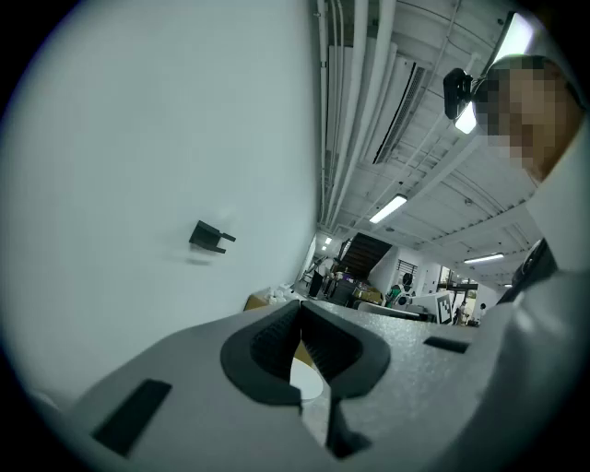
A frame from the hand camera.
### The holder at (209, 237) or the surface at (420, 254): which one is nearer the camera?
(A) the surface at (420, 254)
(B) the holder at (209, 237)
B

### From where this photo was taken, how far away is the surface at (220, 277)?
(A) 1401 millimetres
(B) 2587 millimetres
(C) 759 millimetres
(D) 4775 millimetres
C

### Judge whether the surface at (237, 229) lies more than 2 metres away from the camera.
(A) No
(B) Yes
A

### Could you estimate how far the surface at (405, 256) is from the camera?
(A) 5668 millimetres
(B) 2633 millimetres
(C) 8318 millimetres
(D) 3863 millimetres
D

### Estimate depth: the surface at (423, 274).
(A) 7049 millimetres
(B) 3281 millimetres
B

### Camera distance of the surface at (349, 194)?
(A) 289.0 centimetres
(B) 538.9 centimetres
A

